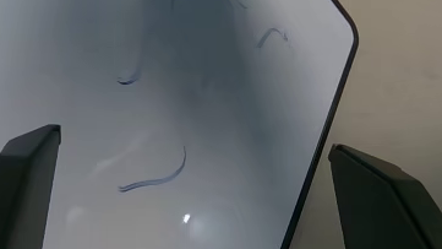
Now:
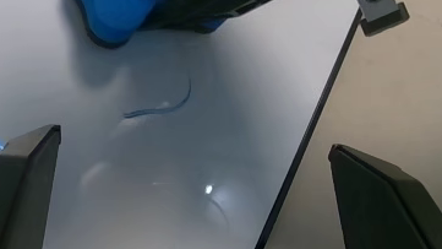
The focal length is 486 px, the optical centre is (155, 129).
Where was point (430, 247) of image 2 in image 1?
on the gripper
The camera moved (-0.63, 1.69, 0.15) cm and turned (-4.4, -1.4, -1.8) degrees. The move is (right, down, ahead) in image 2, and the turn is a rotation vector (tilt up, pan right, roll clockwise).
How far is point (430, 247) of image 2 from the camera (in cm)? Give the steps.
In image 1: it moves with the camera, so can't triangulate
Depth ≈ 8.4 cm
